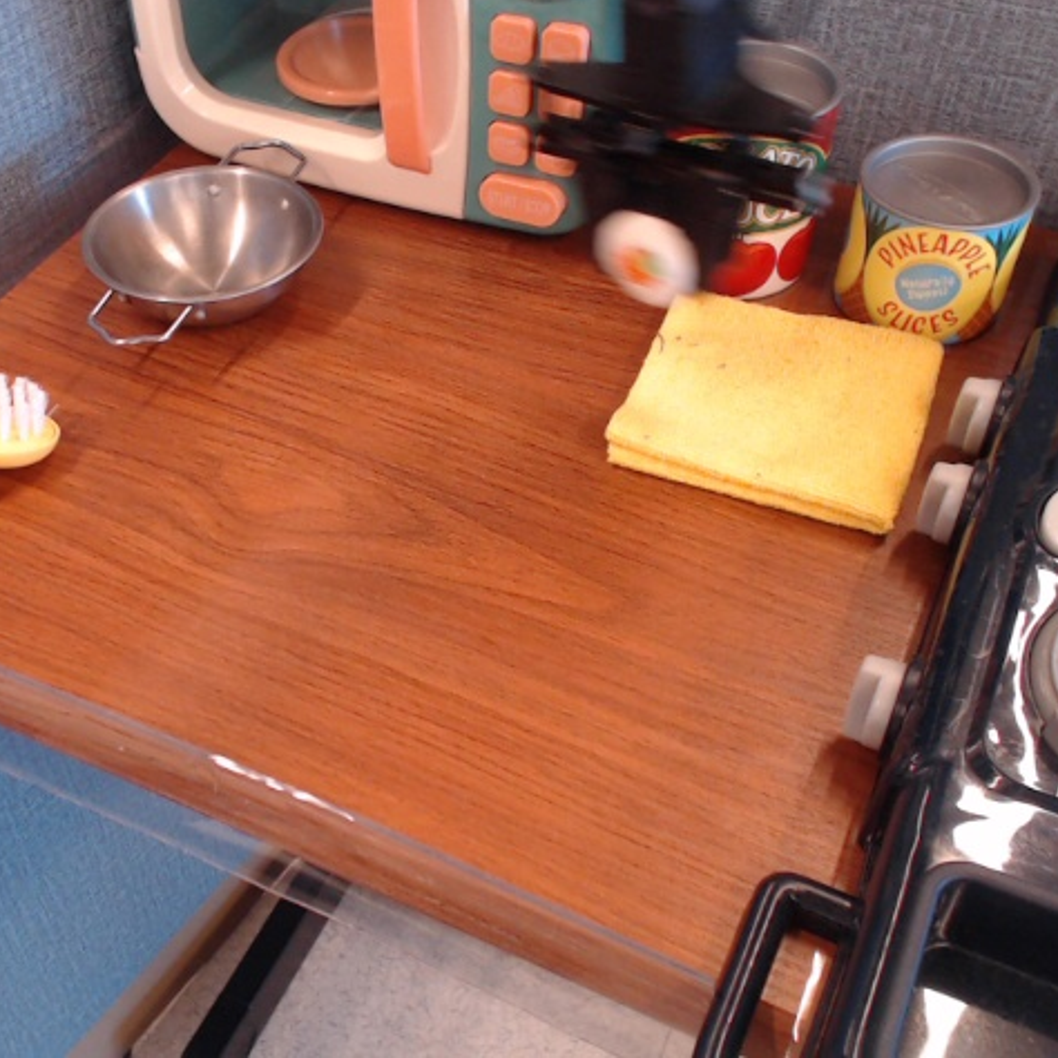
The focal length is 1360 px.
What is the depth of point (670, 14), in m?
0.400
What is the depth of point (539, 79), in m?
0.450
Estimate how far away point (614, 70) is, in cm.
44.8
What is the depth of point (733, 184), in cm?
42.3
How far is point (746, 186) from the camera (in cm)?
42.3
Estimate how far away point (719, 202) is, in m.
0.430
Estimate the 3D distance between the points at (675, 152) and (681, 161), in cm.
0.5
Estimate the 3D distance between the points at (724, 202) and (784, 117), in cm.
3.1
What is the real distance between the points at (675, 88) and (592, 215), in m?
0.059
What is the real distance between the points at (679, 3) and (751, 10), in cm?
4.3
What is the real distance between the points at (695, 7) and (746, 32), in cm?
3.7
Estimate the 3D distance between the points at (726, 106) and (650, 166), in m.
0.033
